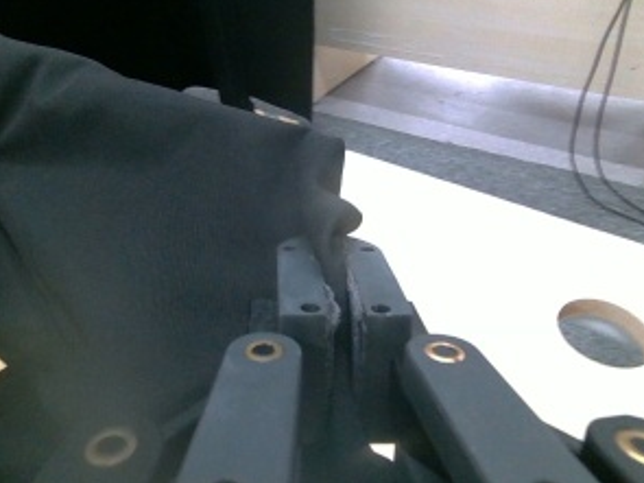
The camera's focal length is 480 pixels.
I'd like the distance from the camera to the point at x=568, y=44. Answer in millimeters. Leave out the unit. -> 1341
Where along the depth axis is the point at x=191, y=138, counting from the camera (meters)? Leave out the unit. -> 0.164
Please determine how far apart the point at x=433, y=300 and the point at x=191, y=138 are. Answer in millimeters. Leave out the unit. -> 202
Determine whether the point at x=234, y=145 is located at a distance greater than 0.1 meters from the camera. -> Yes.
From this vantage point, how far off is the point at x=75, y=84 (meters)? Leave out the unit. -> 0.166
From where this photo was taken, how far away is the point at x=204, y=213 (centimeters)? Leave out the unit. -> 15.8
